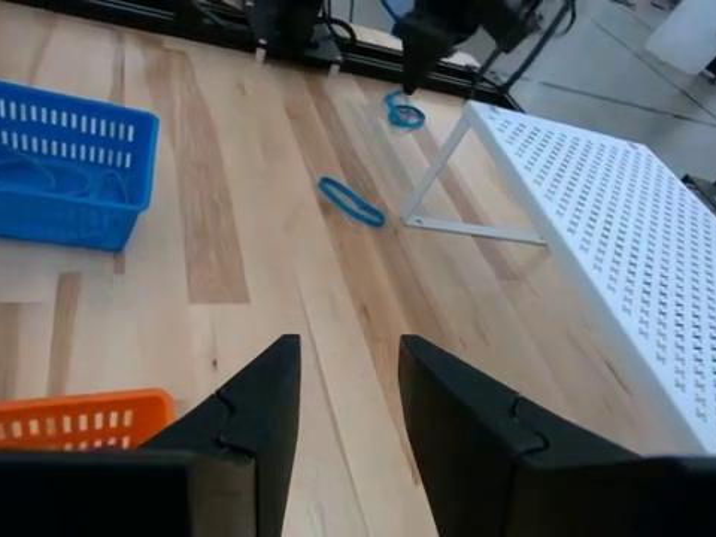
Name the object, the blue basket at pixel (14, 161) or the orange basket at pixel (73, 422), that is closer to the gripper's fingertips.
The orange basket.
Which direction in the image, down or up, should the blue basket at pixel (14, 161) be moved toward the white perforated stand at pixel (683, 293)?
Down.
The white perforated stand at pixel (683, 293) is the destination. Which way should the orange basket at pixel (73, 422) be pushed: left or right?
Right.
